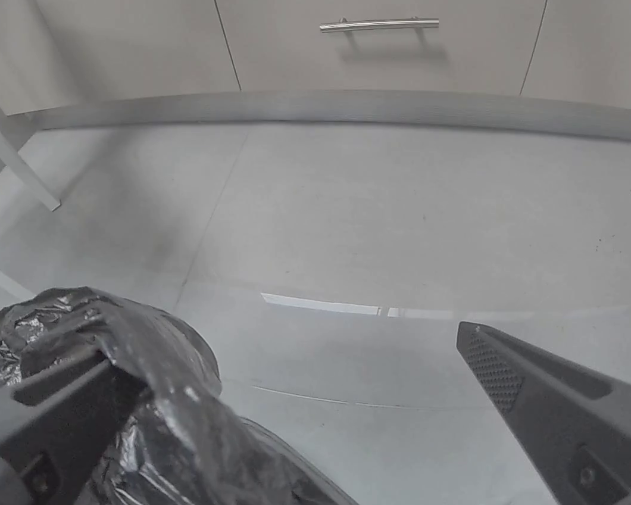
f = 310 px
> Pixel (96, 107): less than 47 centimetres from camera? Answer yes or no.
no
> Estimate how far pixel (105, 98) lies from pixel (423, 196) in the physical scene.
roughly 65.5 centimetres
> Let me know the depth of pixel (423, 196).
roughly 45.1 centimetres
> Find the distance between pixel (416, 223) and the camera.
roughly 43.0 centimetres
